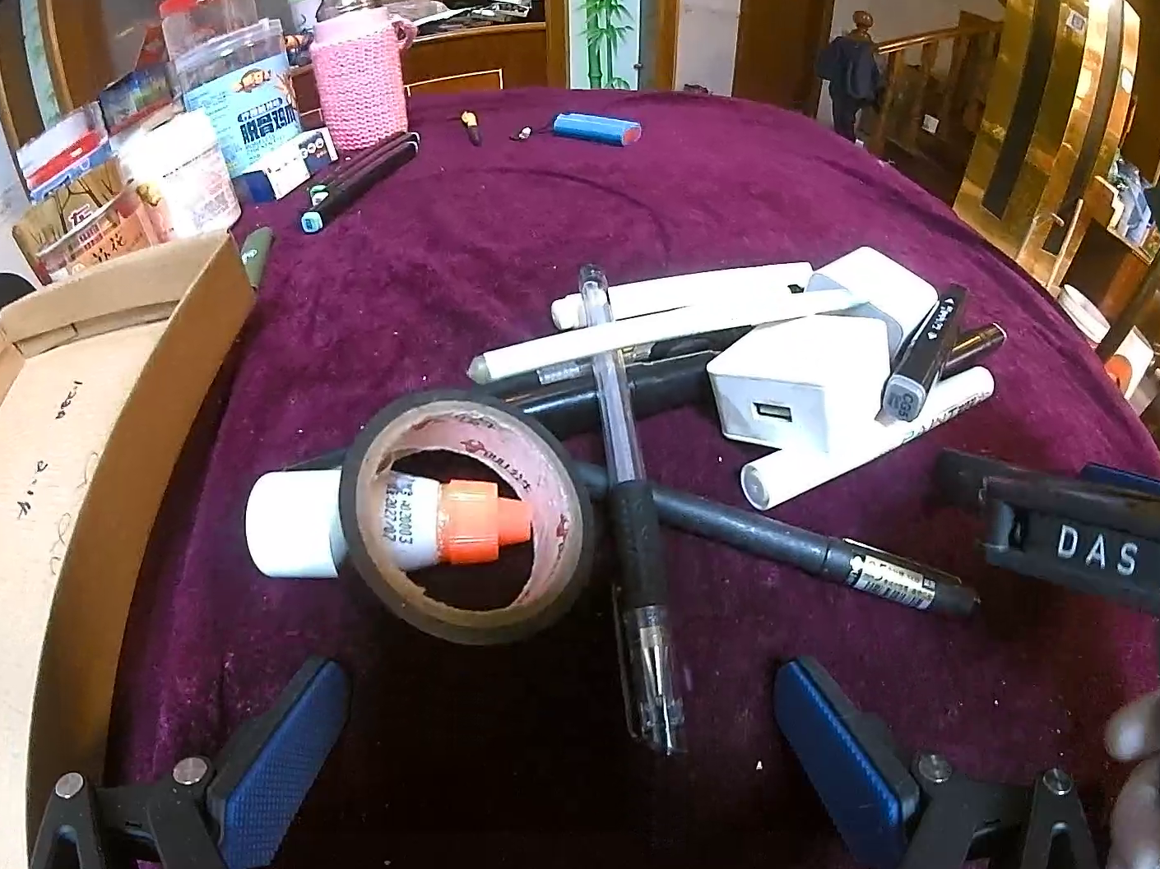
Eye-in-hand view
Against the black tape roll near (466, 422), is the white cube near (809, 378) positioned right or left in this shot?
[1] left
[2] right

[2] right

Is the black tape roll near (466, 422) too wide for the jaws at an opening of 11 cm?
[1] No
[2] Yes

[1] No

